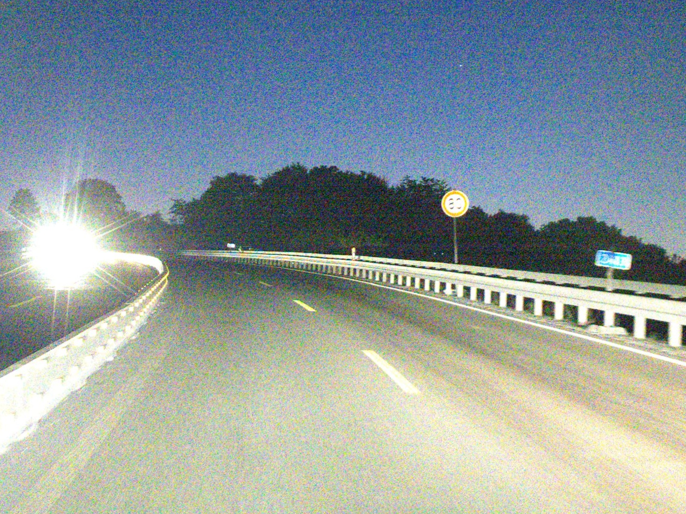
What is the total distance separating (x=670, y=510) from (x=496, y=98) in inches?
1427

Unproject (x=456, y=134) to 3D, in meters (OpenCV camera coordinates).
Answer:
(3.22, -3.43, 45.06)

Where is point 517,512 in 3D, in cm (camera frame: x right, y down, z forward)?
(98, 142, 894)

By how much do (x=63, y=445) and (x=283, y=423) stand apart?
84.3 inches

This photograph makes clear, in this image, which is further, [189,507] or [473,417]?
[473,417]

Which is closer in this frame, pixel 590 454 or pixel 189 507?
pixel 189 507

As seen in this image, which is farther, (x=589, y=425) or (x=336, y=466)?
(x=589, y=425)

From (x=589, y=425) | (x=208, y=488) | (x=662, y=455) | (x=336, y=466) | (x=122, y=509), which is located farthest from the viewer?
(x=589, y=425)

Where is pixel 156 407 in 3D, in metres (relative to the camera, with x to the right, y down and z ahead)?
(-1.65, 1.33, 14.09)

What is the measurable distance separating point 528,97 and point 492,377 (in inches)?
1095

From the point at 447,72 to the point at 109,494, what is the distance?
36.4 m

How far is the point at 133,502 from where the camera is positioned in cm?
910

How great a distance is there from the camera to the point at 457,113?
1770 inches

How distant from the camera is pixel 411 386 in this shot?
53.9 ft

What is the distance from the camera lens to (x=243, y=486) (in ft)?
31.5

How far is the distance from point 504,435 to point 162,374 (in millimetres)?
6293

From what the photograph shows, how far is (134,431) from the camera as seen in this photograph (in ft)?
40.5

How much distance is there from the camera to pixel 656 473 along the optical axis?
34.3 ft

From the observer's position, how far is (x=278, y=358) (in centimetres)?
1989

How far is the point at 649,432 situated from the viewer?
41.7ft

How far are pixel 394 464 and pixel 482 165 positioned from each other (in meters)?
34.8

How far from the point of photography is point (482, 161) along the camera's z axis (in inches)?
1778

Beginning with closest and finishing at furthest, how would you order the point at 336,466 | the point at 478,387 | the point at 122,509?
1. the point at 122,509
2. the point at 336,466
3. the point at 478,387
